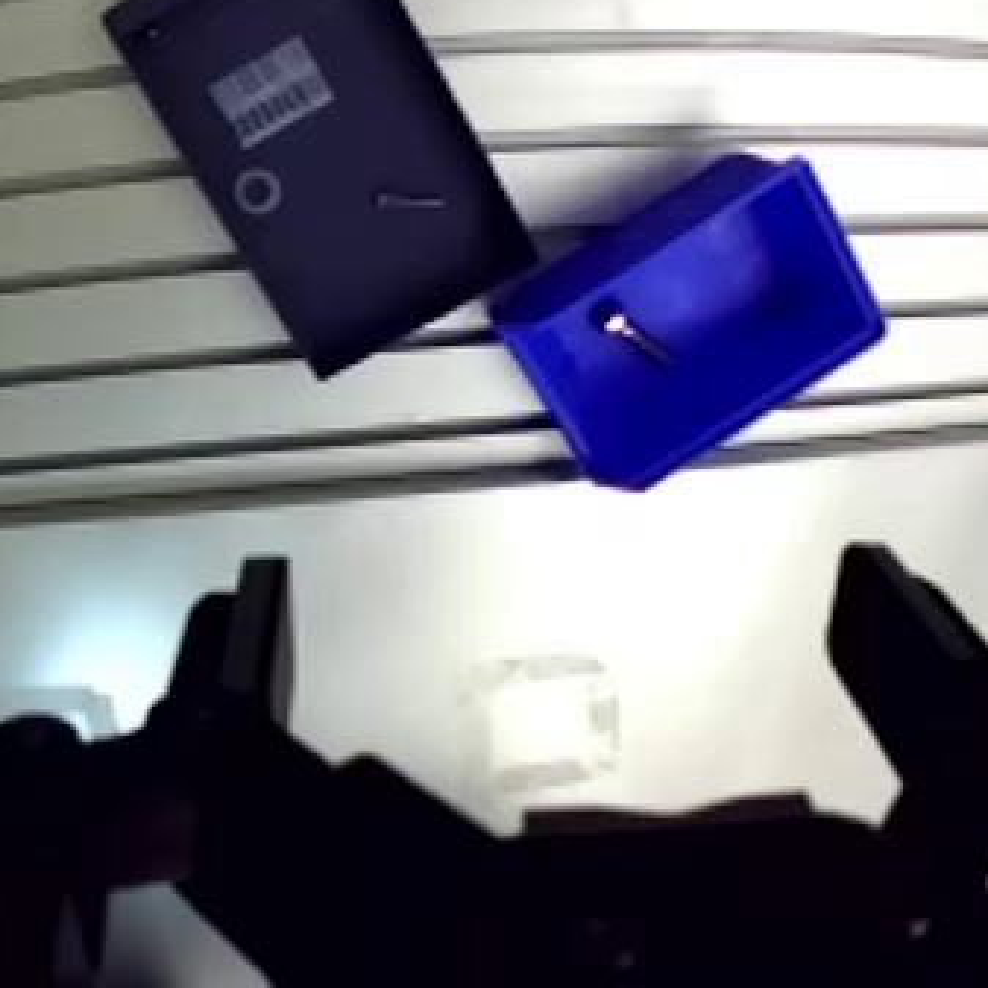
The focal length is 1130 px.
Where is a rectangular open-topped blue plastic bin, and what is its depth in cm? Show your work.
Position in the image: (702, 312)
Edge pixels: (633, 215), (756, 419)
Apparent span = sqrt((756 - 633)**2 + (419 - 215)**2) = 238 px
Real span ~ 11.6 cm
Distance = focal length * real span / apparent span = 1130 * 11.6 / 238 = 55.1 cm
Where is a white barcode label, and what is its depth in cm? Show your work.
Position in the image: (271, 95)
Edge pixels: (227, 117), (314, 68)
Apparent span = sqrt((314 - 227)**2 + (117 - 68)**2) = 100 px
Real span ~ 4.8 cm
Distance = focal length * real span / apparent span = 1130 * 4.8 / 100 = 54.2 cm
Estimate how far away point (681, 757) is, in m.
0.669
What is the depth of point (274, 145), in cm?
53.5
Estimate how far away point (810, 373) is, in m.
0.519
